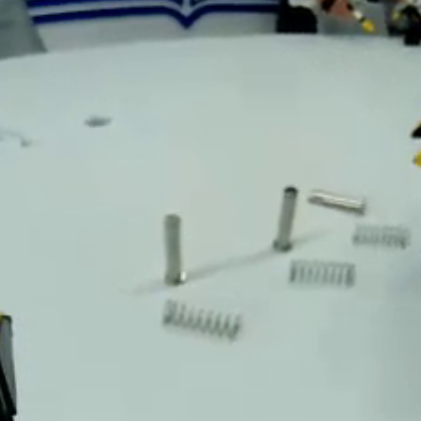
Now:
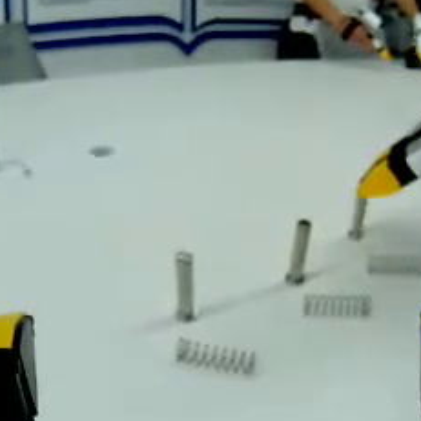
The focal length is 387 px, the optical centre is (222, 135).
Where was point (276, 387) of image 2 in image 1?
[259, 351]
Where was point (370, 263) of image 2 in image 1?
[356, 232]
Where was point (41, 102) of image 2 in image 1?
[38, 75]
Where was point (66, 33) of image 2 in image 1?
[65, 7]
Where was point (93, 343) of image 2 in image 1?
[84, 306]
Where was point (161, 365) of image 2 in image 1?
[149, 328]
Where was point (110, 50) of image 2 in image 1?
[109, 23]
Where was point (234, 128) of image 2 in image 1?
[229, 100]
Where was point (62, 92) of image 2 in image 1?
[60, 64]
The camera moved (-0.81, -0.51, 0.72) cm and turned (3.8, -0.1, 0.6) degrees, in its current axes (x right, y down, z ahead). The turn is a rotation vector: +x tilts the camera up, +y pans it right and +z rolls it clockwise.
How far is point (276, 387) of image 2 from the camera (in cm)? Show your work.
In image 1: (259, 351)
Lens distortion: too large to triangulate
Depth by eye: about 20.4 cm
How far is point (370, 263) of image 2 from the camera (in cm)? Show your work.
In image 1: (356, 232)
Lens distortion: too large to triangulate
Depth by eye: about 31.5 cm
